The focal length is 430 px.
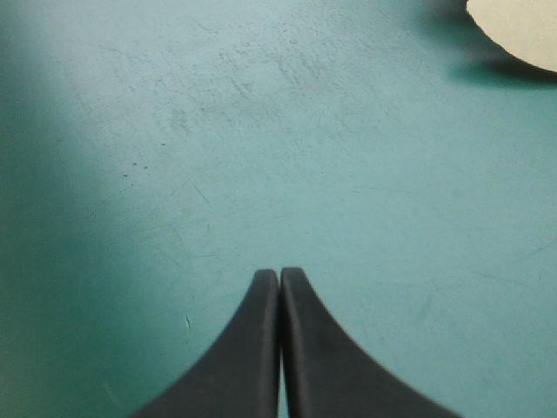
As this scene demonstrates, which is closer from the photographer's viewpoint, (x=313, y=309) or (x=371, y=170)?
(x=313, y=309)

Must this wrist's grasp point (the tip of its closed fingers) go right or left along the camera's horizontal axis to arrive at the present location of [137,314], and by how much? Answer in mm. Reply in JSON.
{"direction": "left", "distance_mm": 87}

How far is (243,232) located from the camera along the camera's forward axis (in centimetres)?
30.6

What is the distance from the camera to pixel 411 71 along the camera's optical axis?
1.379ft

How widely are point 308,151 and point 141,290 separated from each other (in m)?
0.17

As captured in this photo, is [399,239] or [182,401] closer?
[182,401]

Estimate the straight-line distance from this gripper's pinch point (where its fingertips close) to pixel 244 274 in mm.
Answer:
167

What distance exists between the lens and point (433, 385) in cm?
23.5

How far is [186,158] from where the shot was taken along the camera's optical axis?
1.168ft

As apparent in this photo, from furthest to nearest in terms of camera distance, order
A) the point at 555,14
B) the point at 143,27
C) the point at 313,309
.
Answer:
the point at 143,27, the point at 555,14, the point at 313,309

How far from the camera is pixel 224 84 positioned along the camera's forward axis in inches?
16.56

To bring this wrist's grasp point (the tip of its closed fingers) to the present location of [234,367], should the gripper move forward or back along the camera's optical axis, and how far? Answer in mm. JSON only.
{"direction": "back", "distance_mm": 48}

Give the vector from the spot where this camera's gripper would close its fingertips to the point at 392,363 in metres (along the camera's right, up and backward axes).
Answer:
(0.064, -0.067, -0.124)

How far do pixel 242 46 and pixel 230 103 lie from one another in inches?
3.77

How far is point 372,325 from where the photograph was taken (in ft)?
0.85

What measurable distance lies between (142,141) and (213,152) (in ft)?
0.21

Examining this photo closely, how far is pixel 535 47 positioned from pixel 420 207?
203mm

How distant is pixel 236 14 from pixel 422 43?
213mm

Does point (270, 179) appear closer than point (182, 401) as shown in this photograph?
No

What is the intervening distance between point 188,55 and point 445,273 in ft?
1.09

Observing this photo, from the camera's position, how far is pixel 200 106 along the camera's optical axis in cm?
40.0

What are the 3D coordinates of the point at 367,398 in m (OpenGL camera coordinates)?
(0.013, -0.030, -0.062)

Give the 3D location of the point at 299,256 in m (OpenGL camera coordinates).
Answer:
(0.017, -0.047, -0.291)

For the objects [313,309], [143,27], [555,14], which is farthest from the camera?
[143,27]

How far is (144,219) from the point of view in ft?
1.04

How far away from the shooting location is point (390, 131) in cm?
36.7

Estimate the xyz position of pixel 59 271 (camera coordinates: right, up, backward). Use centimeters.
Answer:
(-14.4, -5.6, -29.1)
